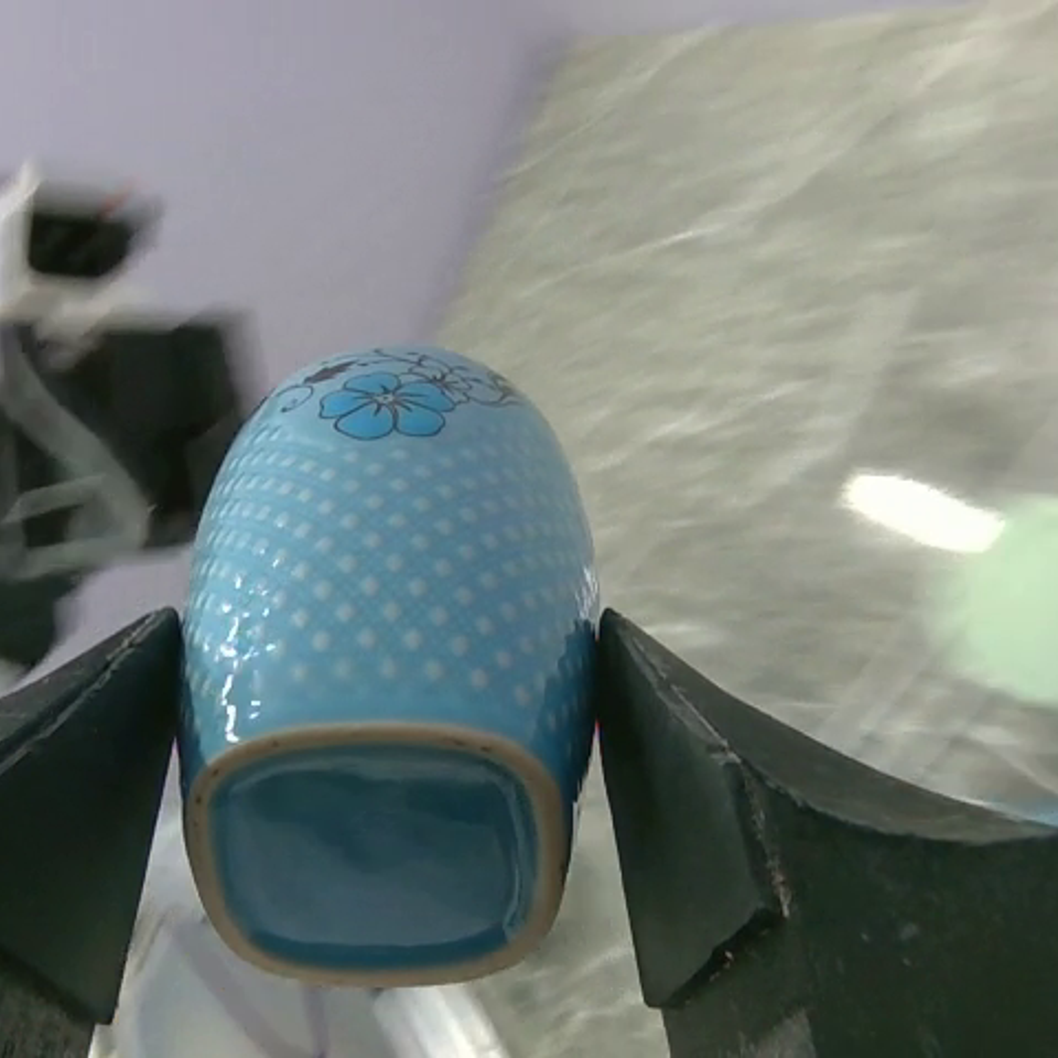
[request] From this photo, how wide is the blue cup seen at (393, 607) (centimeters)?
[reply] 5.8
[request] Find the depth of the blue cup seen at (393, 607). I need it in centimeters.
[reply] 11.3
